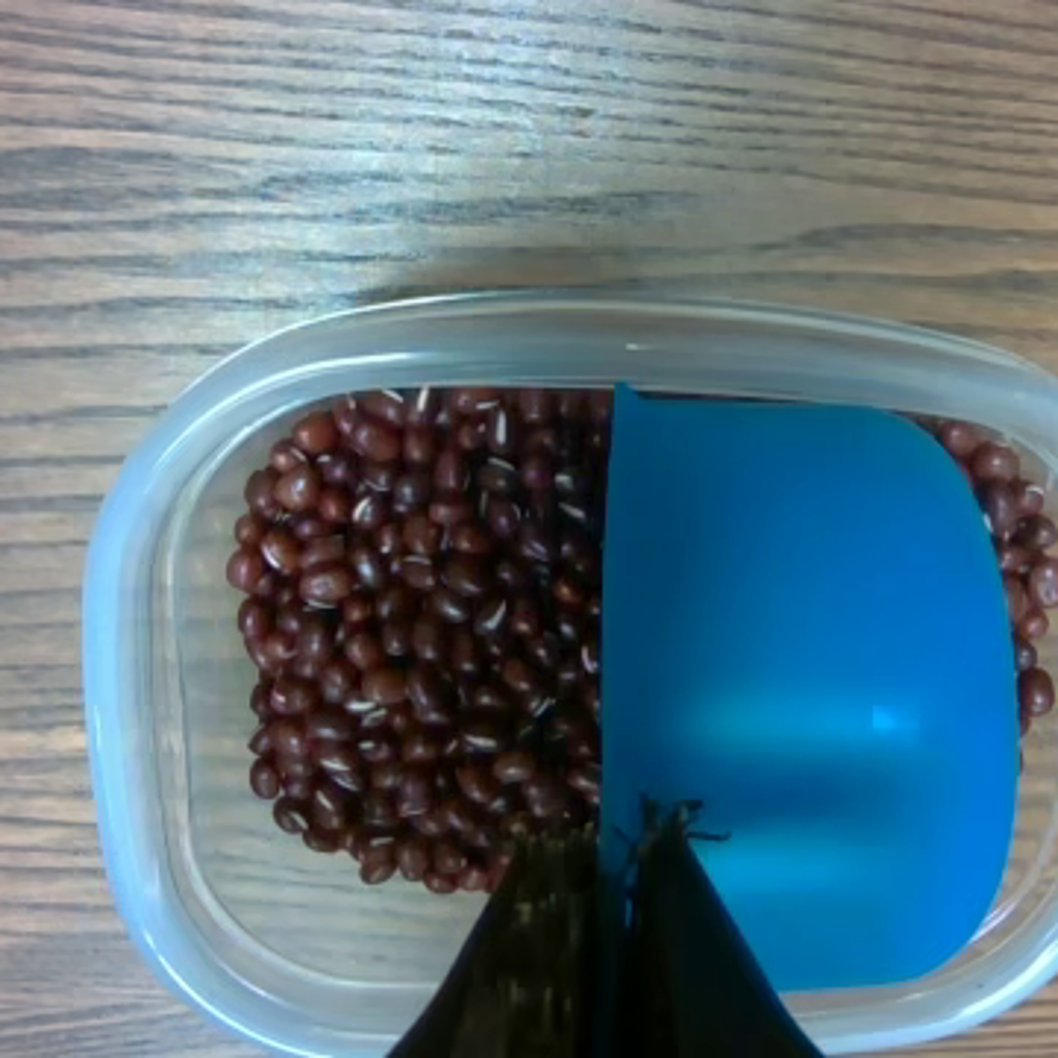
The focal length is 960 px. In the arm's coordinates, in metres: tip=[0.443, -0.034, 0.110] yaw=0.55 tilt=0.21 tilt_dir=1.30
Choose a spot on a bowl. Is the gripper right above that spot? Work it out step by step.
Bowl: pixel (183, 824)
Spot straight below the gripper: (573, 631)
Error right in the picture ≈ -0.059 m
Error up in the picture ≈ -0.022 m
Picture right, in the arm's axes = (cos(yaw), sin(yaw)) = (cos(0.55), sin(0.55)) = (0.853, 0.523)
Picture up, in the arm's axes = (-sin(yaw), cos(yaw)) = (-0.523, 0.853)
Move = error right · picture right + error up · picture up = -0.059 · (0.853, 0.523) + (-0.022) · (-0.523, 0.853) = (-0.039, -0.050) m
New position = tip + move = (0.443, -0.034) + (-0.039, -0.050) = (0.404, -0.084) m
Length of the move = √((-0.039)² + (-0.050)²) = 0.063 m
Lined up (within 0.02 m)? 0.063 ≥ 0.02, so no
